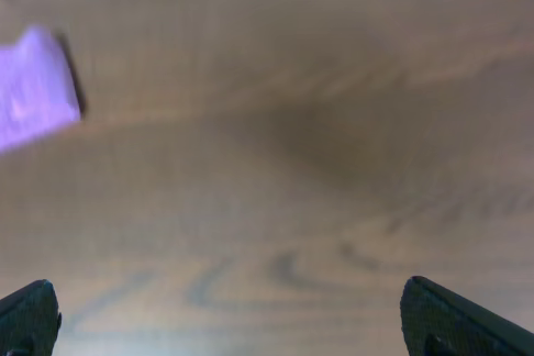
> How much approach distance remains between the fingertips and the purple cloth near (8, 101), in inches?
Still 12.9 in.
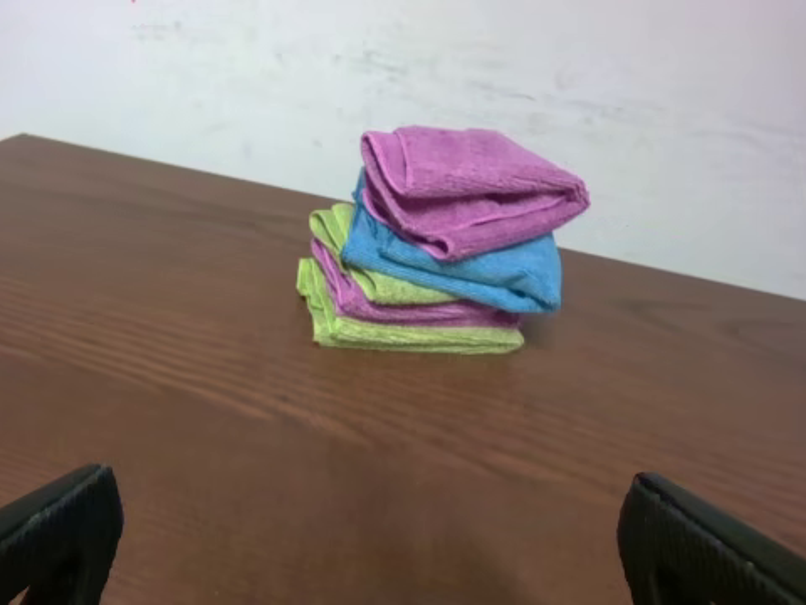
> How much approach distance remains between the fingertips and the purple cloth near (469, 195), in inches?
Still 11.6 in.
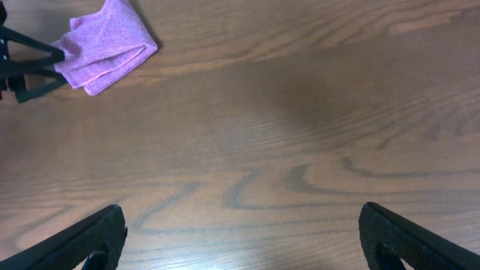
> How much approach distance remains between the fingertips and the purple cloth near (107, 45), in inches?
Still 13.4 in.
